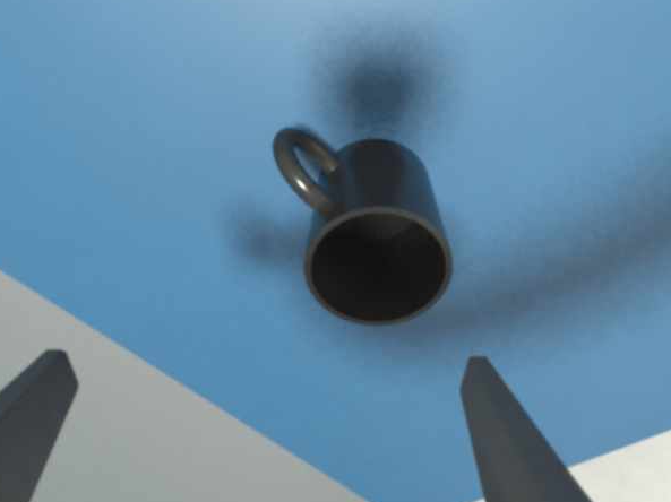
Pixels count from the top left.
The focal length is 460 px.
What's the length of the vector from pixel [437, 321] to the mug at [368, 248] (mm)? 90 mm
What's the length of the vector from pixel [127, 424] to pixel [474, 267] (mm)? 1571 mm
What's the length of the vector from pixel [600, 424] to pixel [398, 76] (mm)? 340 mm
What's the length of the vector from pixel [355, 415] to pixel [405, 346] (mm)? 93 mm
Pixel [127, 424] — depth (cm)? 153.4 cm
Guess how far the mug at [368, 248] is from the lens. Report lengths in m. 0.284 m
